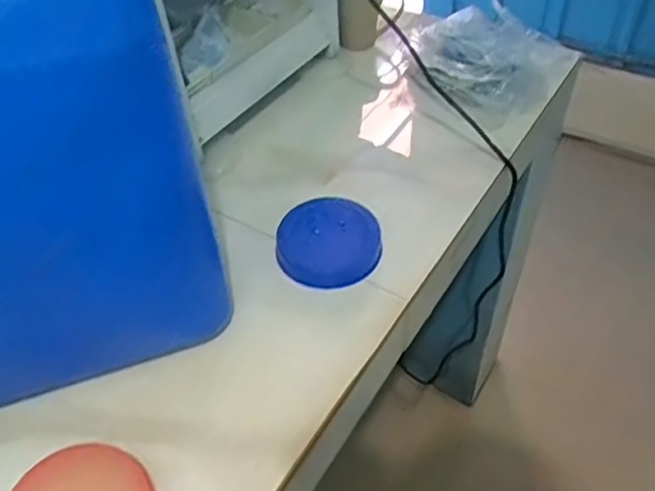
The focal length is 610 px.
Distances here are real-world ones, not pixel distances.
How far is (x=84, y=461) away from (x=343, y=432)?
0.788 ft

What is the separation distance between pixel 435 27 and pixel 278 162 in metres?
0.348

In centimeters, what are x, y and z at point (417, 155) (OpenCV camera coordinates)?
(14.6, -14.6, 100.0)

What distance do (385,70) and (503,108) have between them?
0.962 ft

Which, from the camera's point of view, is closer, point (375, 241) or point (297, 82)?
point (375, 241)

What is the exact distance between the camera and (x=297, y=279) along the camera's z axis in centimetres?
68.7

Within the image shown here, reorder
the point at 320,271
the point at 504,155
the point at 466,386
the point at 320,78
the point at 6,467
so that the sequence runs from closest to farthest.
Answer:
1. the point at 6,467
2. the point at 320,271
3. the point at 504,155
4. the point at 320,78
5. the point at 466,386

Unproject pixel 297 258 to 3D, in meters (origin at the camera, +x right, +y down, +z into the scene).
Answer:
(-0.033, 0.015, 0.694)

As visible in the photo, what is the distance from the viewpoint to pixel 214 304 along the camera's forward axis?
1.995 feet

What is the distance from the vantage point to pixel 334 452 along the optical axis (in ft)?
1.967

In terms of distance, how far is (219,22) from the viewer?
0.881 meters

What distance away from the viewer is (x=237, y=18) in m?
0.971

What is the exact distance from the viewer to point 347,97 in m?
1.004

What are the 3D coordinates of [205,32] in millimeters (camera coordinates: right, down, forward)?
(-176, -308, 885)

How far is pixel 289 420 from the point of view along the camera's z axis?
58.5 cm

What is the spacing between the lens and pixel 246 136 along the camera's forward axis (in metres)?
0.826

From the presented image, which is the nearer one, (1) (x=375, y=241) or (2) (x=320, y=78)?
(1) (x=375, y=241)

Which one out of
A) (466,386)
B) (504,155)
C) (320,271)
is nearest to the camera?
(320,271)

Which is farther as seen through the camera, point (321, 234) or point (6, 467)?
point (321, 234)

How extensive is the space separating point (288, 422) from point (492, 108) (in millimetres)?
522

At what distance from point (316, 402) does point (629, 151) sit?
1.920 m

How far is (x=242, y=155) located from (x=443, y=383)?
2.785 feet

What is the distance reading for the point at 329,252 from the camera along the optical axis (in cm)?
68.6
